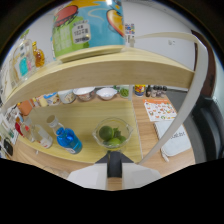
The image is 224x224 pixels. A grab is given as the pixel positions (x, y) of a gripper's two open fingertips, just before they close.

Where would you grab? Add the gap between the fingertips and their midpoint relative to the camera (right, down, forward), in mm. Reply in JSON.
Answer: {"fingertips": [[53, 147], [68, 117]], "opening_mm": 64, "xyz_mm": [-86, 31, 127]}

